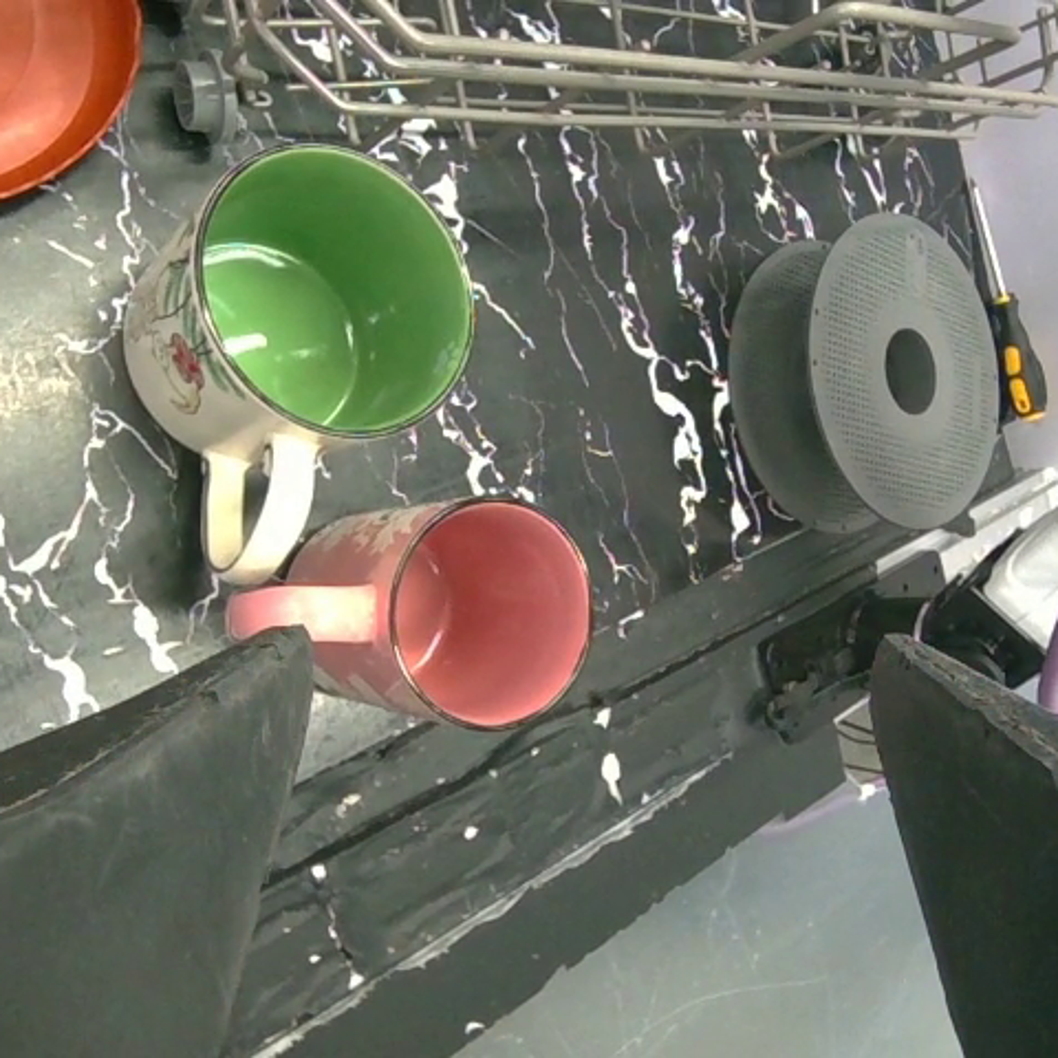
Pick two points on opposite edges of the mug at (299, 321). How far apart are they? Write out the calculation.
True size ≈ 13.2 cm
Endpoints: (184, 441), (422, 196)
Size in the image = √((422 − 184)² + (441 − 196)²) = 342 px
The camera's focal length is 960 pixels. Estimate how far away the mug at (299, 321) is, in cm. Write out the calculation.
Distance = focal length × true size ÷ size in the image = 960 × 13.2 ÷ 342 = 37.1 cm
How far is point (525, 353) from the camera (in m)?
0.501
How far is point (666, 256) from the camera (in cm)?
56.5
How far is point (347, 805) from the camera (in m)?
0.441
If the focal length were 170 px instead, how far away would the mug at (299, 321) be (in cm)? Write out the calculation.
Distance = focal length × true size ÷ size in the image = 170 × 13.2 ÷ 342 = 6.6 cm
